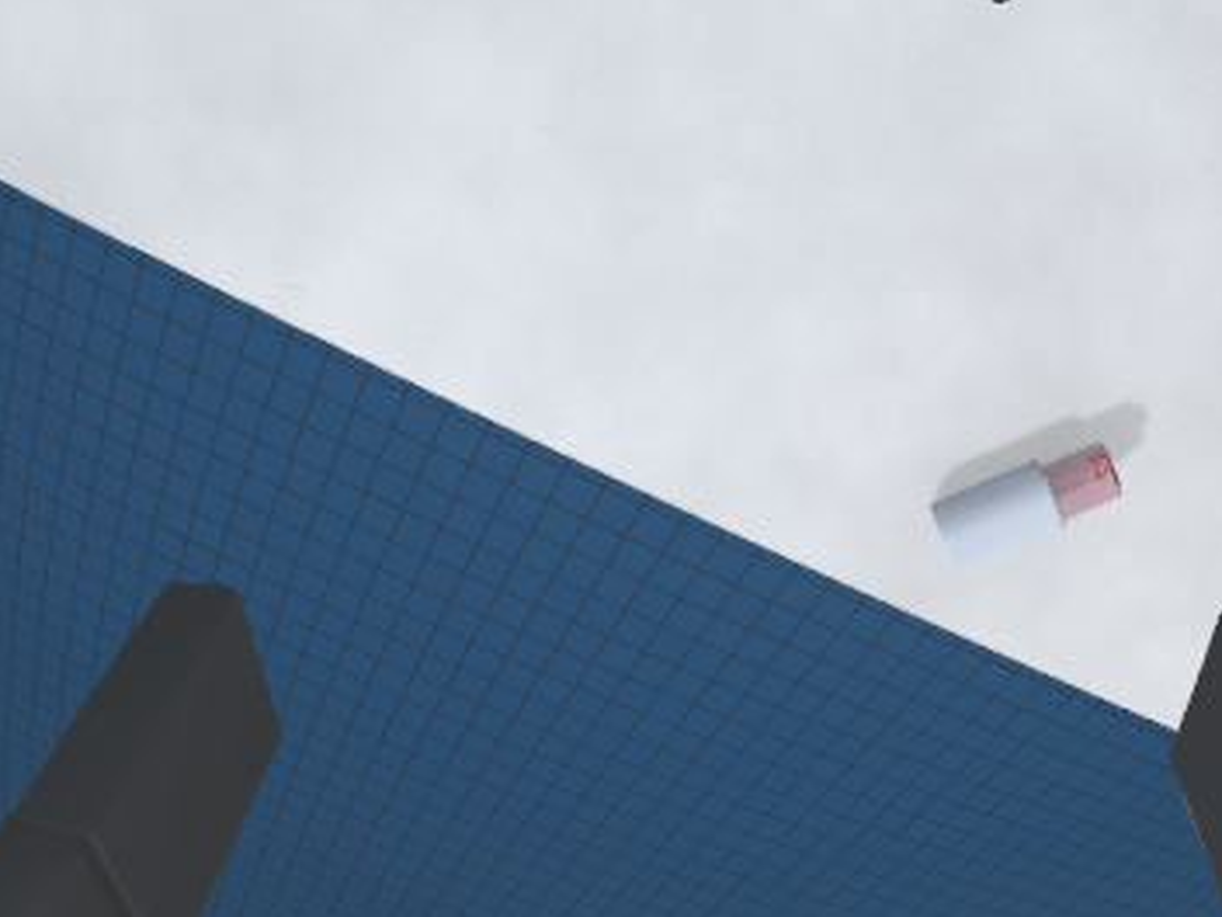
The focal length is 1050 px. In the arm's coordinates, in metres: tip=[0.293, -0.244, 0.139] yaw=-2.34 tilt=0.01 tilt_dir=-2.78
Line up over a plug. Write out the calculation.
Plug: at (1022, 505)
Spot straight below the gripper: (728, 249)
Gap right in the picture: about 0.066 m
Gap up in the picture: about -0.052 m
Picture right, in the arm's axes = (cos(yaw), sin(yaw)) = (cos(-2.34), sin(-2.34)) = (-0.696, -0.718)
Picture up, in the arm's axes = (-sin(yaw), cos(yaw)) = (0.718, -0.696)
Move = gap right * picture right + gap up * picture up = 0.066 * (-0.696, -0.718) + (-0.052) * (0.718, -0.696) = (-0.083, -0.011) m
Goal = tip + move = (0.293, -0.244) + (-0.083, -0.011) = (0.210, -0.255) m
Length of the move = sqrt((-0.083)^2 + (-0.011)^2) = 0.084 m
Lined up before the move (within 0.02 m)? 0.084 >= 0.02, so no
